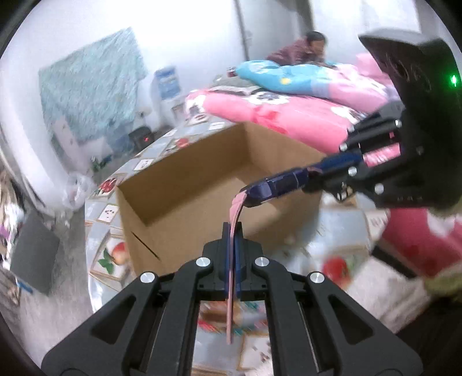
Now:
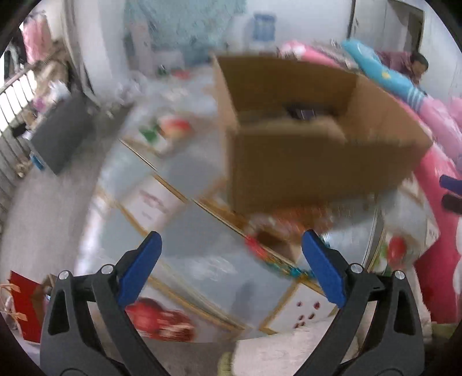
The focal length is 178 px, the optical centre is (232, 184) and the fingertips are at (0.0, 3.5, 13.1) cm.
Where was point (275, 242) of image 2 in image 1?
[217, 317]
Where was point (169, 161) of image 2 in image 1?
[126, 281]
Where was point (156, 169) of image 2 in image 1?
[120, 290]
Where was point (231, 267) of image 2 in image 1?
[198, 342]
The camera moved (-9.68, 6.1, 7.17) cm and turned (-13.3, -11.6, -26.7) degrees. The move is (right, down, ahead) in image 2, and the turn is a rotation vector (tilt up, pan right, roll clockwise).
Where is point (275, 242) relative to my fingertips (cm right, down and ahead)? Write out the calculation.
Same point in image 1: (217, 317)
Lens distortion: too large to triangulate
Depth by eye ≈ 18.3 cm
Right of the camera ≈ 4.7 cm
Down from the camera ≈ 6.3 cm
Offset = (right, down, depth) - fingertips = (4.7, 6.3, 18.3) - (0.0, 3.5, 13.1) = (4.7, 2.8, 5.2) cm
Would the fingertips close on that exact spot? no
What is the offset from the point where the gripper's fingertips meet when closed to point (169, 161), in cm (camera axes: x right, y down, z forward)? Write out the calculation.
Same point in image 1: (126, 281)
Lens distortion: too large to triangulate
Depth by eye ≈ 25.0 cm
Right of the camera ≈ -9.3 cm
Down from the camera ≈ -3.3 cm
Offset = (right, down, depth) - fingertips = (-9.3, -3.3, 25.0) - (0.0, 3.5, 13.1) = (-9.3, -6.8, 11.9) cm
Would the fingertips close on that exact spot? no
